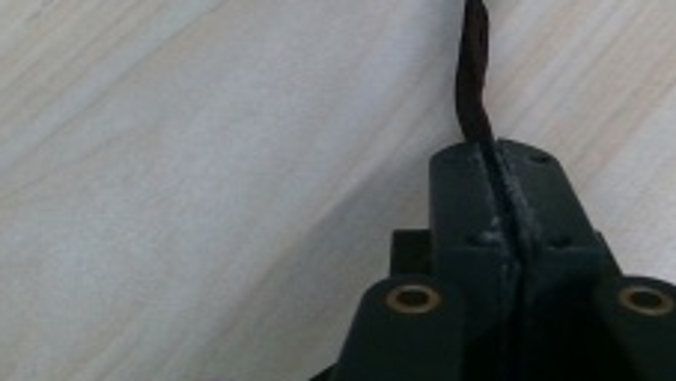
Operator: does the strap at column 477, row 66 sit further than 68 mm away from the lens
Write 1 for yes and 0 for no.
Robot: 1
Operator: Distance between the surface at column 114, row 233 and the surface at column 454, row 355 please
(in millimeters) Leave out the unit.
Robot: 76
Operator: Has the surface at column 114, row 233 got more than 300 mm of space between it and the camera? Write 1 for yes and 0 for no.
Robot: 0
